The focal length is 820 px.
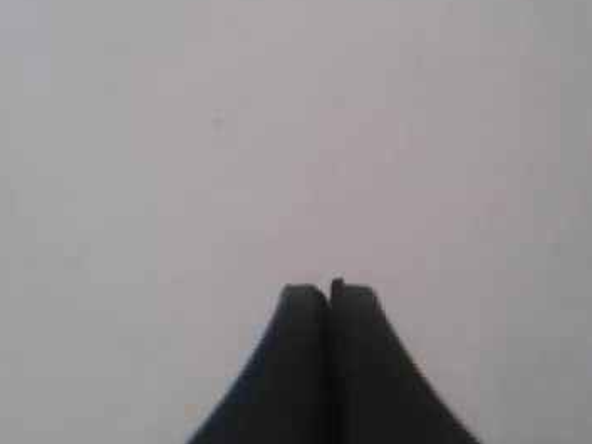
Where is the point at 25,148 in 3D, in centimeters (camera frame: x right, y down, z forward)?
(-10.7, -3.0, 33.1)

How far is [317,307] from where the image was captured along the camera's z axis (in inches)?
4.31

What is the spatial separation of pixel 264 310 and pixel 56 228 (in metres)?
0.09

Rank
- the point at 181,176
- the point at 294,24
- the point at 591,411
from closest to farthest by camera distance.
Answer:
1. the point at 591,411
2. the point at 181,176
3. the point at 294,24

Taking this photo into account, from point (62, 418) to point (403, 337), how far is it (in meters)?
0.10

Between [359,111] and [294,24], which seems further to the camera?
[294,24]

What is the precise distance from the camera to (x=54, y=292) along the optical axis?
0.28 metres

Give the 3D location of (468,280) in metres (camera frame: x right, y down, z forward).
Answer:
(0.055, 0.018, 0.264)

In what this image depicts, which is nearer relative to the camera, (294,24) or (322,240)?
(322,240)

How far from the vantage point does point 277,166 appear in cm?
30.6

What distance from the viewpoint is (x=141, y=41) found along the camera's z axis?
0.37 m

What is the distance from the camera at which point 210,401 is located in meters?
0.25

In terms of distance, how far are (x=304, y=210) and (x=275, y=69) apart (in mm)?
80

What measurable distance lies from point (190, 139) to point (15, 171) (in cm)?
6.8

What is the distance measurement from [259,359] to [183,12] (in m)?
0.31

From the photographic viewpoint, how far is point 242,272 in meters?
0.28

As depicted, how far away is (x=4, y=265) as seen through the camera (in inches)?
11.53

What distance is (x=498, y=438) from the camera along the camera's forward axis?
231mm

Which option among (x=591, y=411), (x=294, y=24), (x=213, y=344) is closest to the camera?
(x=591, y=411)

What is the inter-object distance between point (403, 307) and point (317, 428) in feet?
0.58

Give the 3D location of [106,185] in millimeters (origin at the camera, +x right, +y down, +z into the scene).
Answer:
(-71, -14, 312)

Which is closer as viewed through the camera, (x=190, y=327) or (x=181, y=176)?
(x=190, y=327)

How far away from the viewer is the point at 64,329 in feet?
0.90
